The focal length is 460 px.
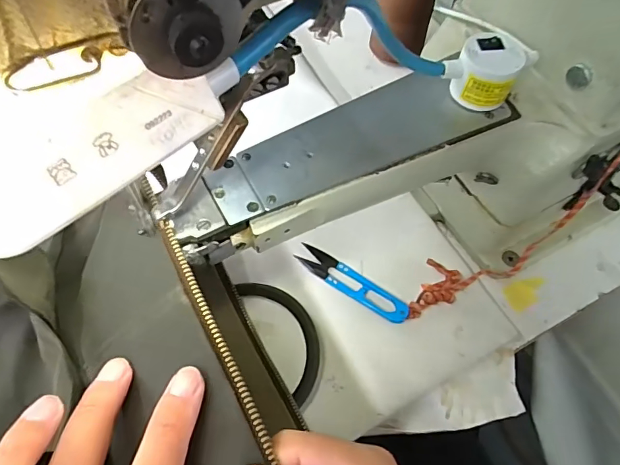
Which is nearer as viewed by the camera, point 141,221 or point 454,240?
point 141,221

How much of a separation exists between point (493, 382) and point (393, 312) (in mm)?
102

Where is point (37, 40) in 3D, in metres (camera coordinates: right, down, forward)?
(-0.068, -0.048, 0.114)

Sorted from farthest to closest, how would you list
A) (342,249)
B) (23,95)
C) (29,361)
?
1. (342,249)
2. (29,361)
3. (23,95)

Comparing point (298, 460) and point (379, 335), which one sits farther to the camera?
point (379, 335)

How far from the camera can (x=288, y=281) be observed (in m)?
0.375

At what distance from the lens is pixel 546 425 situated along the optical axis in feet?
2.180

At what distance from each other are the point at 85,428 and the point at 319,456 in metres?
0.095

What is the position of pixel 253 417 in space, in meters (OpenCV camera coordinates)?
(-0.024, 0.079, 0.194)

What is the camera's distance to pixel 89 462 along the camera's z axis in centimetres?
17.5

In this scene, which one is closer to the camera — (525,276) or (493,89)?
(493,89)

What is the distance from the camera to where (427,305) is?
35.9cm

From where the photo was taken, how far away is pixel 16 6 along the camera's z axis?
103mm

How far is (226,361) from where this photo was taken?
204mm

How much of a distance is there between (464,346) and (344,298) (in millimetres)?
98

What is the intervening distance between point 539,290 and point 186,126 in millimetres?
360

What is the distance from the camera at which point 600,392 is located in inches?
22.10

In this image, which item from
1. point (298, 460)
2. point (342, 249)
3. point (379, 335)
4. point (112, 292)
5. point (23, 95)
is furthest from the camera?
point (342, 249)

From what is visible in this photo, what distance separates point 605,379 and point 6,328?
0.622 m

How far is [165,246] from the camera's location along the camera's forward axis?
230 millimetres

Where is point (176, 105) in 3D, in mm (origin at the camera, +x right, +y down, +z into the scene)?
(-38, -37, 131)

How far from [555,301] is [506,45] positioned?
0.226 metres

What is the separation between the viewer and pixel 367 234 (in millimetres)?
390
